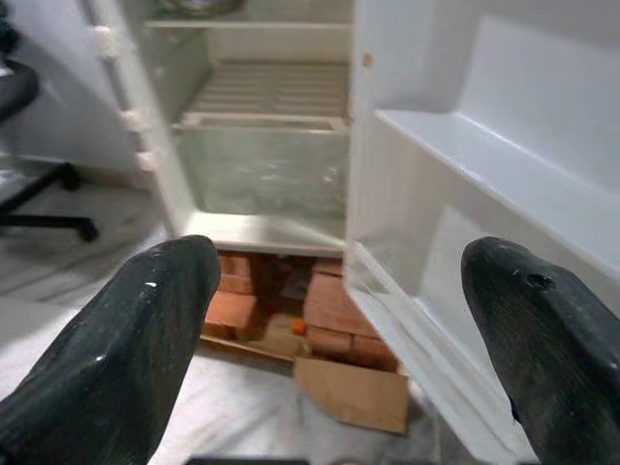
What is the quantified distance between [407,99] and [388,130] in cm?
4.1

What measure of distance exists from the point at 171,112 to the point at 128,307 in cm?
73.6

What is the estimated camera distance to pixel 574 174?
32.7cm

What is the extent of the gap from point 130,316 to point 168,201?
752mm

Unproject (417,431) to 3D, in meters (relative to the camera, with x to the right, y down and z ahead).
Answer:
(0.210, 0.399, 0.790)

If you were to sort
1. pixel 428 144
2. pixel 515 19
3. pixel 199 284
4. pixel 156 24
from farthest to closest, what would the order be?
1. pixel 156 24
2. pixel 428 144
3. pixel 515 19
4. pixel 199 284

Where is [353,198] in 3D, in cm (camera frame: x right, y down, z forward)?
(5.5, -4.7, 53.5)

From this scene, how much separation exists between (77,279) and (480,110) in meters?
1.053

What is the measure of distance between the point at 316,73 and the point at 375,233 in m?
0.448

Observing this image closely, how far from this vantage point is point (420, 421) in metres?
0.802

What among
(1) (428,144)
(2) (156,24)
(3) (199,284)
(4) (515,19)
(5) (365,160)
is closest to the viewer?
(3) (199,284)

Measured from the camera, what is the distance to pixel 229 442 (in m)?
0.772

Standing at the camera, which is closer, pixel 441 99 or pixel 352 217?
pixel 441 99

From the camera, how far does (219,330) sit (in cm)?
89.3

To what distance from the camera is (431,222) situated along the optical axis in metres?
0.514

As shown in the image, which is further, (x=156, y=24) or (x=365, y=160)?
(x=156, y=24)

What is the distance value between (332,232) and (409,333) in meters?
0.332

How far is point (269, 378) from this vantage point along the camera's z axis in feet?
2.811

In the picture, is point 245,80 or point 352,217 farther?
point 245,80

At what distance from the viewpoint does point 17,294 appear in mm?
1009

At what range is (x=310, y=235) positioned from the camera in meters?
0.839

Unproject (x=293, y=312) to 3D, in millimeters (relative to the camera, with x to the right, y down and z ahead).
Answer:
(-48, 193, 963)

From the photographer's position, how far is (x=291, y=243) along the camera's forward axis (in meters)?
0.828
